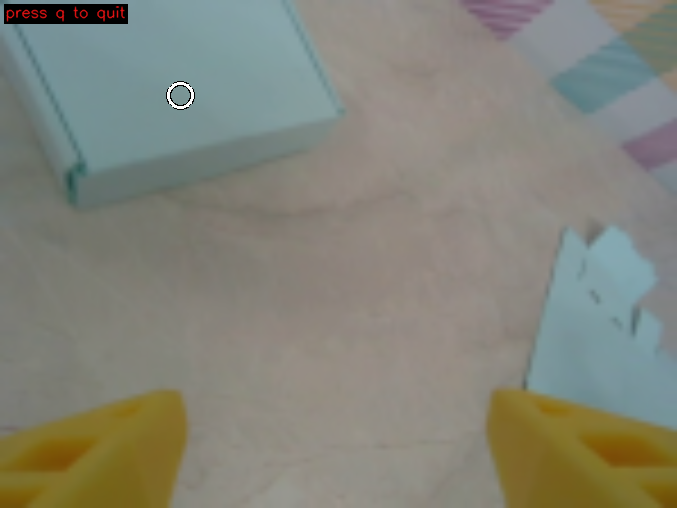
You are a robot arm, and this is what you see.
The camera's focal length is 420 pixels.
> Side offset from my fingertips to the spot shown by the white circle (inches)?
2.9 left
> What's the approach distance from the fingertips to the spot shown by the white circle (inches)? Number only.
5.6
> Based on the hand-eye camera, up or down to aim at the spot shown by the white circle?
up
